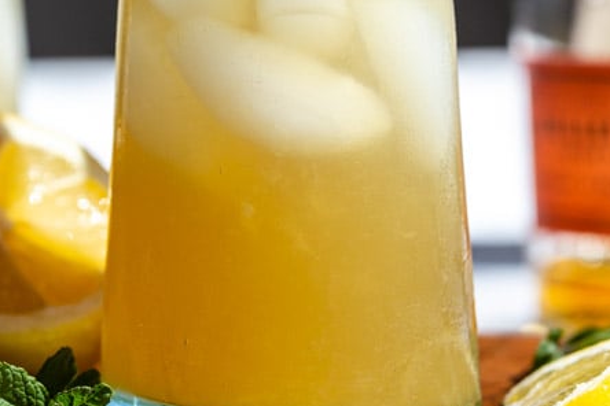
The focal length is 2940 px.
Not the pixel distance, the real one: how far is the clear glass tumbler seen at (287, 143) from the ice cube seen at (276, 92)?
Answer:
0.9 cm.
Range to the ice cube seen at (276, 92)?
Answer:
54.0 cm.
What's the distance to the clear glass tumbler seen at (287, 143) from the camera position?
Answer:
54.0 cm.
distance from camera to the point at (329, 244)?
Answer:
54.0 cm.
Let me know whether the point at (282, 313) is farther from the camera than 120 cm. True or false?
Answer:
False.
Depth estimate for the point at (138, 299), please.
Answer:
55.4 cm.
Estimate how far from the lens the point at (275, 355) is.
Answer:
53.9 cm.
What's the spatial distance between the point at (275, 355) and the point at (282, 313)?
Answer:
0.8 cm.
